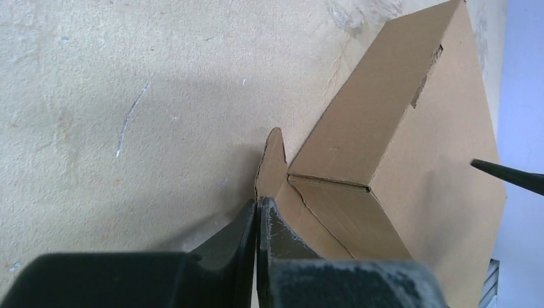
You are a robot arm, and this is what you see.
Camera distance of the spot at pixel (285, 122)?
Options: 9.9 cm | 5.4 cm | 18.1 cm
18.1 cm
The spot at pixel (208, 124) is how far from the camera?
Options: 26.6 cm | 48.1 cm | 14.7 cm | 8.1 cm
14.7 cm
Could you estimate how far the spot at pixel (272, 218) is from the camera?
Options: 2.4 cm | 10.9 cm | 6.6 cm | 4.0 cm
10.9 cm
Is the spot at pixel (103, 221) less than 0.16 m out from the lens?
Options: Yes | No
Yes
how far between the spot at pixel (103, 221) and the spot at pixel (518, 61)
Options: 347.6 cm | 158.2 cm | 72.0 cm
72.0 cm
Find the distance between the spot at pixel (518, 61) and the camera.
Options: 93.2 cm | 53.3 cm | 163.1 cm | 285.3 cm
53.3 cm
